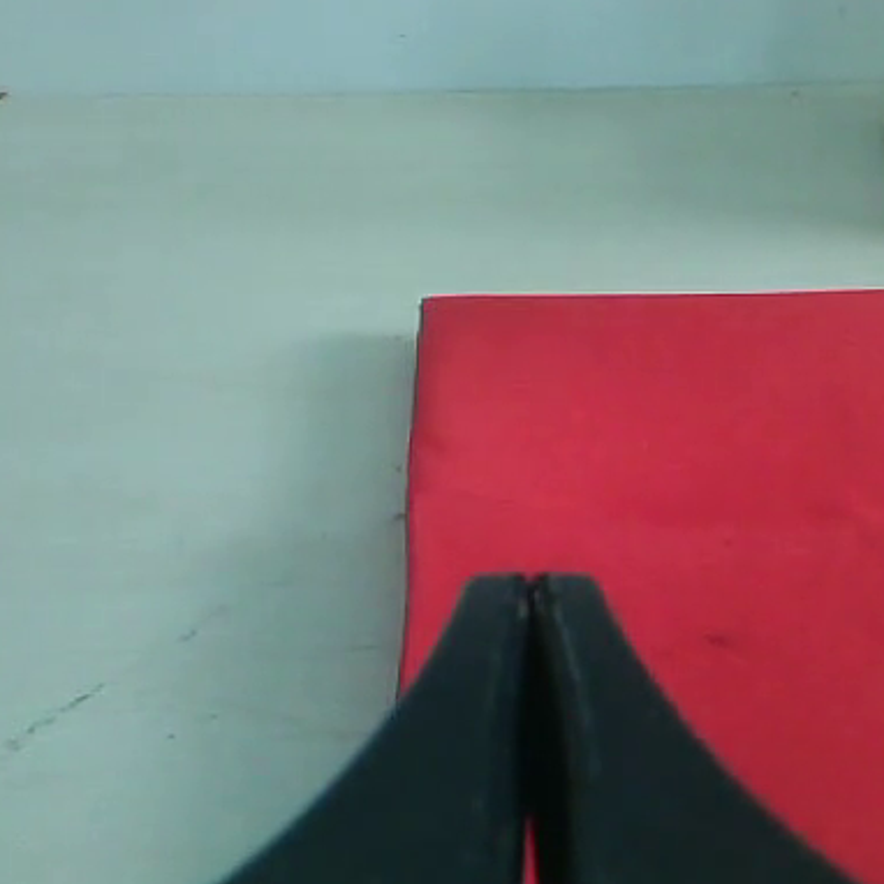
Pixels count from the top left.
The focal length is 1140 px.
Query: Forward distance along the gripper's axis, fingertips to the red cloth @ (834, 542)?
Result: Estimated 21.4 centimeters.
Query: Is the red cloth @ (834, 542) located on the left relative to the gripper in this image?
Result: No.
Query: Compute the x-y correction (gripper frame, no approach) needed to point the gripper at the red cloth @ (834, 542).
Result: You'd move 9.5 centimeters right and 11.0 centimeters down.
